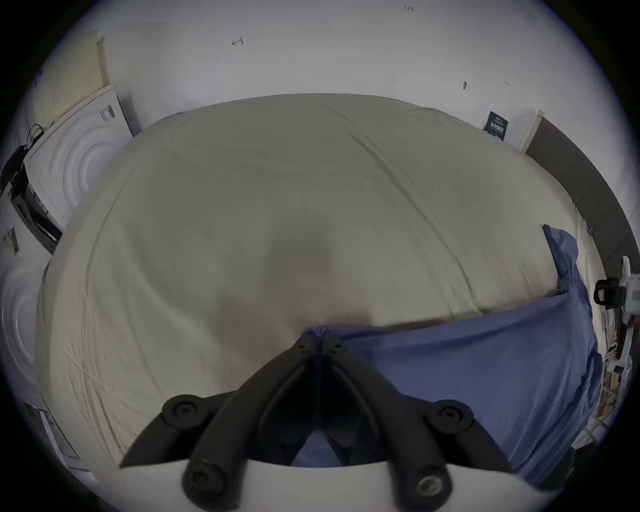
### How far do you reckon the point at (423,155) is from the point at (287,163)?
(a) 7.6 centimeters
(b) 21.6 centimeters
(c) 12.8 centimeters
(b) 21.6 centimeters

### How far do you reckon the point at (172,263) is from the point at (233,207)?
(a) 1.8 centimeters
(b) 3.8 centimeters
(c) 16.9 centimeters
(d) 8.0 centimeters
(d) 8.0 centimeters

### How far do you reckon the point at (170,143) is from the point at (278,254)?
(a) 26.8 centimeters
(b) 43.3 centimeters
(b) 43.3 centimeters

### How far from the camera would you say the point at (233,207) is?
(a) 17.1 centimeters
(b) 35.9 centimeters
(c) 24.8 centimeters
(d) 11.8 centimeters
(a) 17.1 centimeters

### Work out whether the point at (316,89) or the point at (172,263) is the more distant one.
(a) the point at (172,263)
(b) the point at (316,89)
(b) the point at (316,89)

### I'd like the distance from the camera to the point at (278,254).
(a) 24.7 centimeters
(b) 42.2 centimeters
(c) 14.4 centimeters
(d) 72.1 centimeters
(c) 14.4 centimeters

